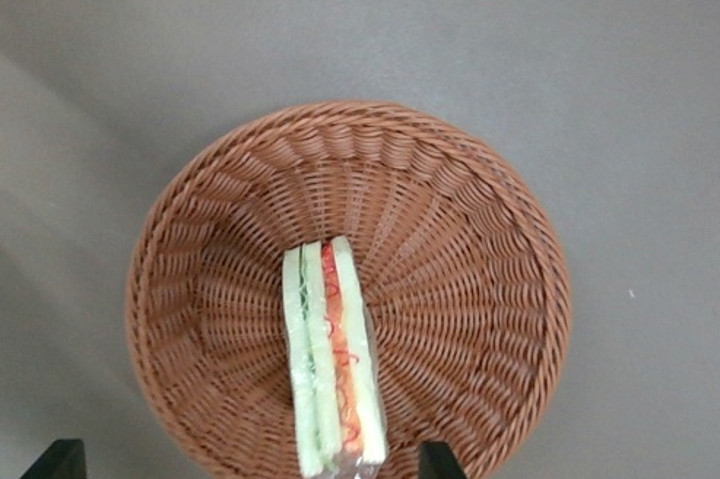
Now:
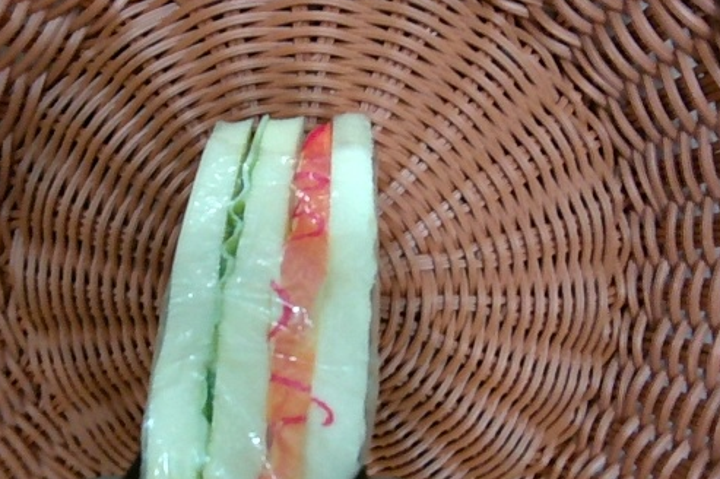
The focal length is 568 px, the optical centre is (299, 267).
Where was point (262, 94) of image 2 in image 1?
[298, 229]
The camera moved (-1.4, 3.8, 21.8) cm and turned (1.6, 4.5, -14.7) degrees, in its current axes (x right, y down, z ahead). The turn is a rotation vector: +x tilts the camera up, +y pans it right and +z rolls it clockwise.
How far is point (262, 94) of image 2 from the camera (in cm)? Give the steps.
In image 1: (298, 229)
Lens distortion: small
Without the rotation = (298, 229) rotated by (-1.6, -4.5, 14.7) degrees = (261, 240)
Shift in y = 240 - 94 = 146 px
Pixels from centre = 240 - 267 = -27 px
Depth = (focal length × move down - pixels from centre × move ahead) / shift = (568 × 3.8 - (-27) × 21.8) / 146 = (2158.4 - (-588.6)) / 146 = 2747 / 146 = 18.8 cm
